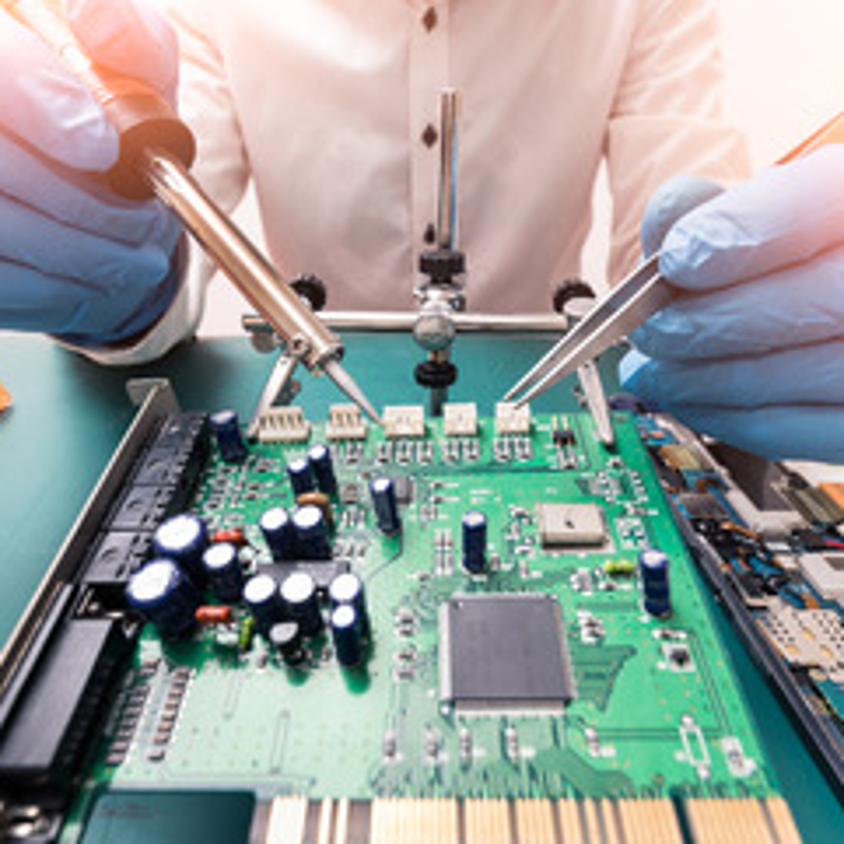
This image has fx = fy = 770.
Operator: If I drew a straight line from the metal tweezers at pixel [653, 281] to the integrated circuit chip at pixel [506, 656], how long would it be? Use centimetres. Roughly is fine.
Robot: 10 centimetres.
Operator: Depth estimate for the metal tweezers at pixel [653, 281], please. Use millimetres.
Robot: 195 millimetres.
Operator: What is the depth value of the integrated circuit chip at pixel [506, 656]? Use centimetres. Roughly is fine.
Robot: 14 centimetres.
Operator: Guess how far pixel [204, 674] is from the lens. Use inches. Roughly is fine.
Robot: 6 inches.
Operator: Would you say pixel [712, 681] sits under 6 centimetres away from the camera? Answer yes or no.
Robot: No.
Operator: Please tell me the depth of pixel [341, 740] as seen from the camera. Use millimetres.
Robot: 131 millimetres.
